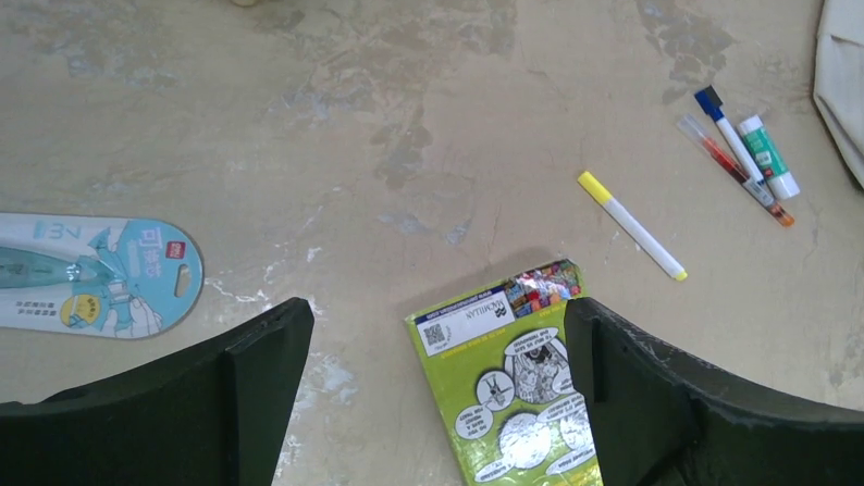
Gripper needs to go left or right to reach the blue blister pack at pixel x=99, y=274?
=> left
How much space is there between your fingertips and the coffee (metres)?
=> no coffee in this image
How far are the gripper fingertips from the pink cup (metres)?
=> not in the image
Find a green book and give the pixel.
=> x=502, y=394
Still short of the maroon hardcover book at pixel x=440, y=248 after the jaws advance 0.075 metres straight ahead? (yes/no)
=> not in this picture
